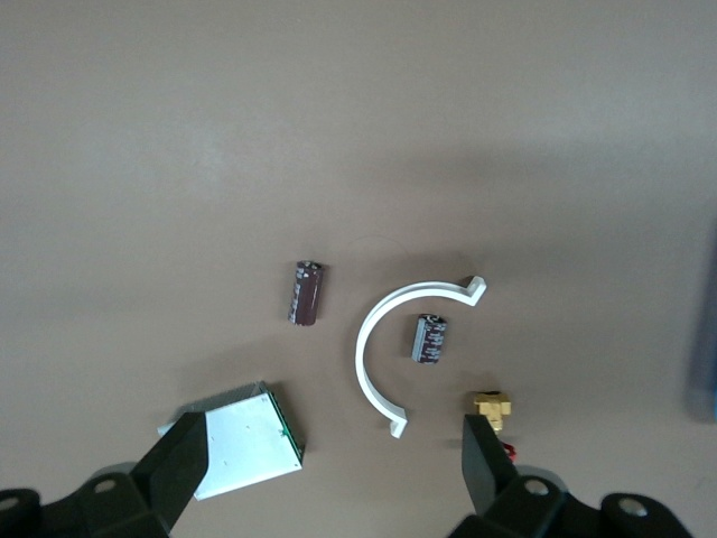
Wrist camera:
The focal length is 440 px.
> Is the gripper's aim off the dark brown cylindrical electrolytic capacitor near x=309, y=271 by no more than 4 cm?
No
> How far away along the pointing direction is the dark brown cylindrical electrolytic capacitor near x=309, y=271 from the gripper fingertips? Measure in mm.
It's 271 mm.
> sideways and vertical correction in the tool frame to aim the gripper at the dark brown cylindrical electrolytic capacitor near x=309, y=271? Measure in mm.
It's 42 mm left and 41 mm up.
